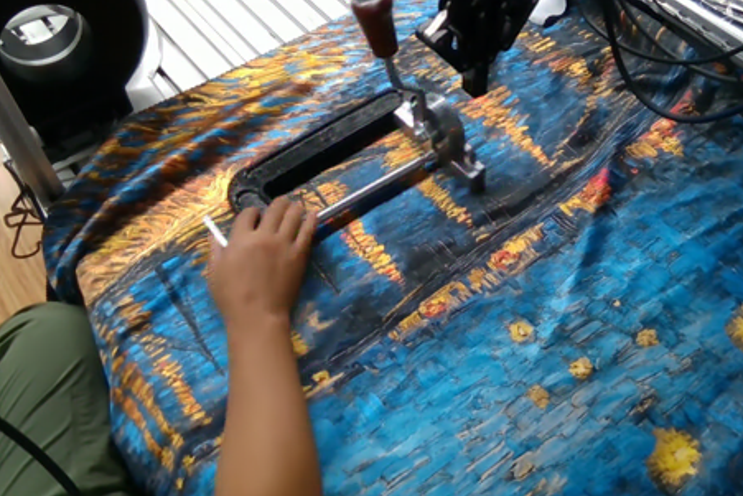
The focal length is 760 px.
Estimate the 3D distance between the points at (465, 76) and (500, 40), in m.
0.047
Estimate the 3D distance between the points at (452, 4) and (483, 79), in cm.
10.2
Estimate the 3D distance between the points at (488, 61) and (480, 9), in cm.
7.6
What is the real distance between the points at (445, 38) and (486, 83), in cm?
8.8
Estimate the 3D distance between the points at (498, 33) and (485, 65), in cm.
3.6
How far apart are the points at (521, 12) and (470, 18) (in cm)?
6.3
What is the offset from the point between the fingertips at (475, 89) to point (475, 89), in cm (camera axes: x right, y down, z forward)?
0.0, 0.2, -1.3
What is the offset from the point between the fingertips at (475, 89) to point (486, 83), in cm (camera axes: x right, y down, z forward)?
1.1, -0.4, -1.3
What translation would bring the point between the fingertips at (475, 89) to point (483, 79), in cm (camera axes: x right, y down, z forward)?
0.7, -0.6, -1.9
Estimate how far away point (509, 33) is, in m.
0.708
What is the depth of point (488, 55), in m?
0.707
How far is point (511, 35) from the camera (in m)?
0.710
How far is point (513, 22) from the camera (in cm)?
70.6
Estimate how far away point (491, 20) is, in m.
0.683
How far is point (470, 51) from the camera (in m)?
0.696
